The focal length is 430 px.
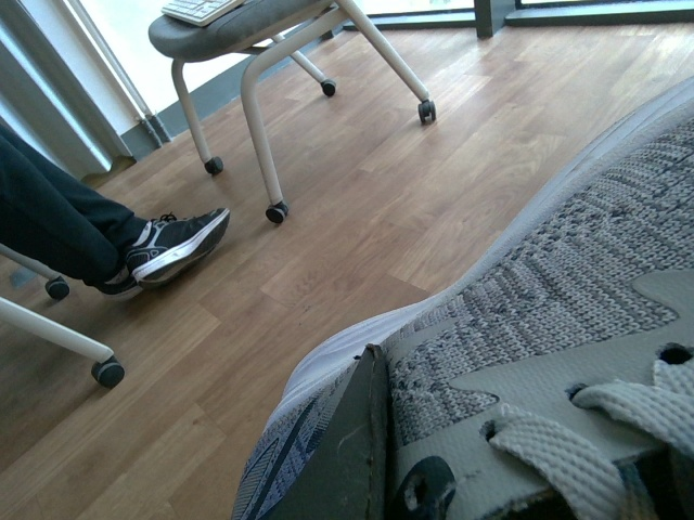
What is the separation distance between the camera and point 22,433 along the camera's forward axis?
0.84 meters

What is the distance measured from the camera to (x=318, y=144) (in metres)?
1.27

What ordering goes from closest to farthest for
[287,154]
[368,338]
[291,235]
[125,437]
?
1. [368,338]
2. [125,437]
3. [291,235]
4. [287,154]

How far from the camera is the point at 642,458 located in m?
0.06

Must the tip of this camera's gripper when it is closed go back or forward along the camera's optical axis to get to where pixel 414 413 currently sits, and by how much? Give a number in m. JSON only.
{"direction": "back", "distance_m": 0.028}

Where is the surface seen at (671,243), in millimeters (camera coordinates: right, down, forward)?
(58, -4, 77)

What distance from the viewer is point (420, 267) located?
80.5 cm

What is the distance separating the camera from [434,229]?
0.86 meters

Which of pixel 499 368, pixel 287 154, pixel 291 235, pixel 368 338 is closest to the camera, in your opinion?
pixel 499 368

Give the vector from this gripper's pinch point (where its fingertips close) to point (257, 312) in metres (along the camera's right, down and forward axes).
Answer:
(-0.189, 0.073, 0.771)

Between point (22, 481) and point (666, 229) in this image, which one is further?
point (22, 481)

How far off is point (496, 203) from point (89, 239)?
2.652ft

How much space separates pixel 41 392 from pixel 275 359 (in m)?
0.55

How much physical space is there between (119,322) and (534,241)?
106.6cm

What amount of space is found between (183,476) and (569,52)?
4.493 ft

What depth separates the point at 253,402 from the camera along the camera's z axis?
2.371 feet

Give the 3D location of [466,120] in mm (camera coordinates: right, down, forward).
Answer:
(310, -375, 1114)

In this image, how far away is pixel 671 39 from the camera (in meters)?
1.06

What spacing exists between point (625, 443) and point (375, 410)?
0.04 m

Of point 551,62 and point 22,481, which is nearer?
point 22,481

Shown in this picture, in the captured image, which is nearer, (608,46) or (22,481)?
(22,481)

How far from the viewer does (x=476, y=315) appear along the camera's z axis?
88 millimetres

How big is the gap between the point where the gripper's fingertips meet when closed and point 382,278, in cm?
71.7

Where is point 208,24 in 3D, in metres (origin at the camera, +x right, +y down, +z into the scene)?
(-0.246, -0.431, 0.764)

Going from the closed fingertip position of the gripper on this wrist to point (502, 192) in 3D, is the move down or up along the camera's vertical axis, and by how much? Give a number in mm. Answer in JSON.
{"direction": "up", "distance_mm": 170}

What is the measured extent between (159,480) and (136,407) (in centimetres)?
17.6

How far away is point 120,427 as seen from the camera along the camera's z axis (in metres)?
0.78
